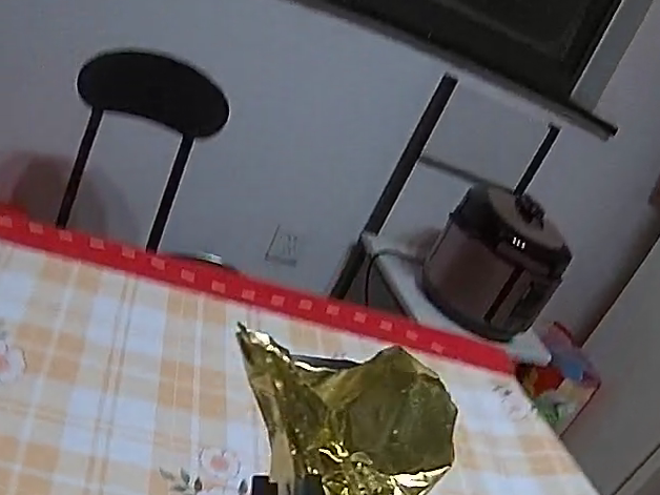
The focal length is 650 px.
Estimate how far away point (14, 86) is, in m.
1.129
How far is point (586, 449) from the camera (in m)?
1.743
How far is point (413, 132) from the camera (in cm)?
141.6
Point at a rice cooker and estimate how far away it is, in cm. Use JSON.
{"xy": [493, 269], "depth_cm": 124.6}
